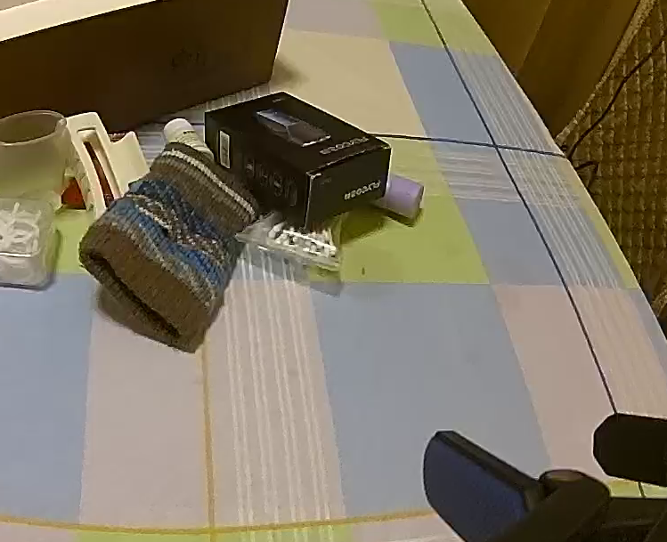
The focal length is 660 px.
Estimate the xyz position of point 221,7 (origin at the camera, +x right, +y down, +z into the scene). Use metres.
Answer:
(-0.084, -0.212, 0.497)

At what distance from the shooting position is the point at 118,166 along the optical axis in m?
0.439

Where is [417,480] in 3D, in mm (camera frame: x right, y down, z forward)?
(53, 124, 382)

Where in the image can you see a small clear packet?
(295, 242)

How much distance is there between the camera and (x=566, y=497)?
0.091 m

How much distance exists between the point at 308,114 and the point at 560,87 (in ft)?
2.924

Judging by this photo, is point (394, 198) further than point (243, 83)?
No

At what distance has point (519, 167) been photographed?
63.0 cm

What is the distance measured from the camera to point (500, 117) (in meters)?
0.682

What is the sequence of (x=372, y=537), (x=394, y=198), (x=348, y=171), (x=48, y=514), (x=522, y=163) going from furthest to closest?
(x=522, y=163), (x=394, y=198), (x=348, y=171), (x=372, y=537), (x=48, y=514)

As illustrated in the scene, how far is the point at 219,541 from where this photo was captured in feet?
1.069

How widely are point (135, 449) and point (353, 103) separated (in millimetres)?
402

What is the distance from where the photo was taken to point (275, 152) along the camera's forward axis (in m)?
0.449

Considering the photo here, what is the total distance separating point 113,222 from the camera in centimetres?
38.3

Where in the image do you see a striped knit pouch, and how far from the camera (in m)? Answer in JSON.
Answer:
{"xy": [171, 245], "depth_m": 0.412}

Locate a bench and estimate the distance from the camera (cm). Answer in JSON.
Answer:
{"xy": [135, 387], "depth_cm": 37.3}

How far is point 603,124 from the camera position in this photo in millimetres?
1105

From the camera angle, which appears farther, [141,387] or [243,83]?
[243,83]

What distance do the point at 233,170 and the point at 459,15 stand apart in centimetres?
48.9

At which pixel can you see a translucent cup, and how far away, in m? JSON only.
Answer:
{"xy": [24, 149], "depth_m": 0.388}

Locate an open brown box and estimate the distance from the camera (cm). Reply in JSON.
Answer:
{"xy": [82, 67], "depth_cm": 43.8}

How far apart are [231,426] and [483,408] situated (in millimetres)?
169

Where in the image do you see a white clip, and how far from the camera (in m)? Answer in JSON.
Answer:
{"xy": [95, 151], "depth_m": 0.448}
